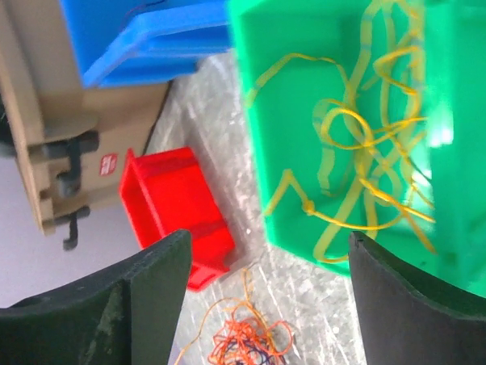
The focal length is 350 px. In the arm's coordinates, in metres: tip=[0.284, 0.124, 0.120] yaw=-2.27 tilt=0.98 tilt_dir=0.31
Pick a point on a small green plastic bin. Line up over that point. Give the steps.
Small green plastic bin: at (480, 211)
Where the gripper would land: (416, 177)
Error right in the picture ≈ 0.054 m
Error up in the picture ≈ 0.010 m (as if seen from straight overhead; perspective puts the point's pixel below the landing spot)
Picture right, in the arm's axes = (cos(yaw), sin(yaw)) = (cos(-2.27), sin(-2.27)) = (-0.644, -0.765)
Picture up, in the arm's axes = (-sin(yaw), cos(yaw)) = (0.765, -0.644)
Move = error right × picture right + error up × picture up = 0.054 × (-0.644, -0.765) + 0.010 × (0.765, -0.644) = (-0.027, -0.048) m
Goal = tip + move = (0.284, 0.124) + (-0.027, -0.048) = (0.257, 0.076) m
Distance to move = √((-0.027)² + (-0.048)²) = 0.055 m
Lined up already (within 0.02 m)? 0.055 ≥ 0.02, so no
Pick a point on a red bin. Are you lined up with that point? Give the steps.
Red bin: at (167, 198)
Where the gripper would land: (416, 177)
Error right in the picture ≈ -0.269 m
Error up in the picture ≈ -0.093 m
Picture right, in the arm's axes = (cos(yaw), sin(yaw)) = (cos(-2.27), sin(-2.27)) = (-0.644, -0.765)
Picture up, in the arm's axes = (-sin(yaw), cos(yaw)) = (0.765, -0.644)
Move = error right × picture right + error up × picture up = -0.269 × (-0.644, -0.765) + (-0.093) × (0.765, -0.644) = (0.102, 0.266) m
Goal = tip + move = (0.284, 0.124) + (0.102, 0.266) = (0.386, 0.390) m
Distance to move = √(0.102² + 0.266²) = 0.285 m
Lined up (within 0.02 m)? 0.285 ≥ 0.02, so no
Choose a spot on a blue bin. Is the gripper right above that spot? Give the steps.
Blue bin: at (140, 42)
Where the gripper would land: (416, 177)
Error right in the picture ≈ -0.142 m
Error up in the picture ≈ 0.075 m
Picture right, in the arm's axes = (cos(yaw), sin(yaw)) = (cos(-2.27), sin(-2.27)) = (-0.644, -0.765)
Picture up, in the arm's axes = (-sin(yaw), cos(yaw)) = (0.765, -0.644)
Move = error right × picture right + error up × picture up = -0.142 × (-0.644, -0.765) + 0.075 × (0.765, -0.644) = (0.149, 0.060) m
Goal = tip + move = (0.284, 0.124) + (0.149, 0.060) = (0.433, 0.184) m
Distance to move = √(0.149² + 0.060²) = 0.161 m
Lined up (within 0.02 m)? 0.161 ≥ 0.02, so no
